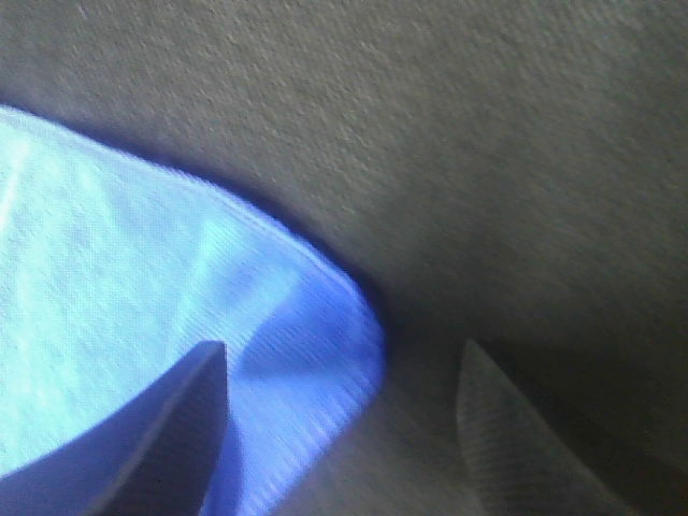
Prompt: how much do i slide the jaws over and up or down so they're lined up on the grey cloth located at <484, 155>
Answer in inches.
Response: Correction is 1.1 inches to the right and 1.9 inches up.

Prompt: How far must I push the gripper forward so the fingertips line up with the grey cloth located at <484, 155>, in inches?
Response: Something like 0.3 inches.

